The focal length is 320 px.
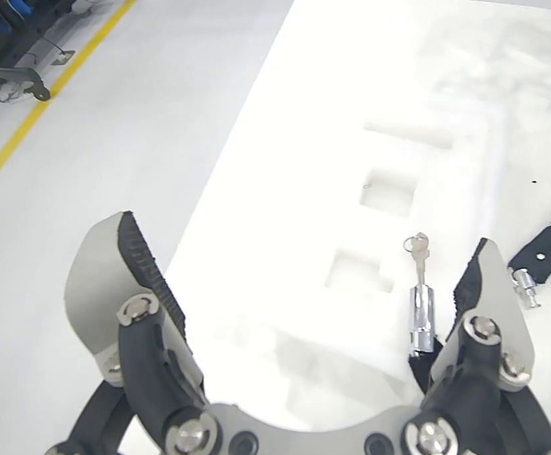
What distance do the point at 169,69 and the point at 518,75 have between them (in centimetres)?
159.7

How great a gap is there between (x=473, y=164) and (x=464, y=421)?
30.2 centimetres

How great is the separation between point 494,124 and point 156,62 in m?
1.747

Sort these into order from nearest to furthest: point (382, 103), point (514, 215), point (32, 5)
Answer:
1. point (514, 215)
2. point (382, 103)
3. point (32, 5)

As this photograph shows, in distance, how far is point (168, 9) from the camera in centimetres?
192.3

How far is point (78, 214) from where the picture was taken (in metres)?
1.258

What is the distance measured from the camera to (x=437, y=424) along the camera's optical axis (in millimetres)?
56

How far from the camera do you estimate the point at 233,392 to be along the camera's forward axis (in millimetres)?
268

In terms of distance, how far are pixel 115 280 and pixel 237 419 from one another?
5.1 cm

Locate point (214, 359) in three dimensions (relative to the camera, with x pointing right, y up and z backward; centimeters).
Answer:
(-5.3, -11.5, -28.5)

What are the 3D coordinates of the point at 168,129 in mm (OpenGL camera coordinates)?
(-448, 415, -1384)

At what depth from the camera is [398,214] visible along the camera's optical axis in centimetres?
29.1

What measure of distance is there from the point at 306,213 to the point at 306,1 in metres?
0.448

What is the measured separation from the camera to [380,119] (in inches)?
13.71

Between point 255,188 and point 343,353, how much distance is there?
0.202 meters

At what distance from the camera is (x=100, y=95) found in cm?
162.5

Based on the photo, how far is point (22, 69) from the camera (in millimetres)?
1647

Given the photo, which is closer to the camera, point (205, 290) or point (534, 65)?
point (205, 290)

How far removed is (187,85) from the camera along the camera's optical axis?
1507 mm

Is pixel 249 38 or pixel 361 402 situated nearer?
pixel 361 402

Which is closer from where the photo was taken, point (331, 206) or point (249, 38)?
point (331, 206)

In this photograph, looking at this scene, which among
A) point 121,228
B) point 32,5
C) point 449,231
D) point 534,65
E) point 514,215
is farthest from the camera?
point 32,5

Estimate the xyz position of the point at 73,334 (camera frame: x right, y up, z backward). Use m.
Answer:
(-0.614, -0.325, -1.017)
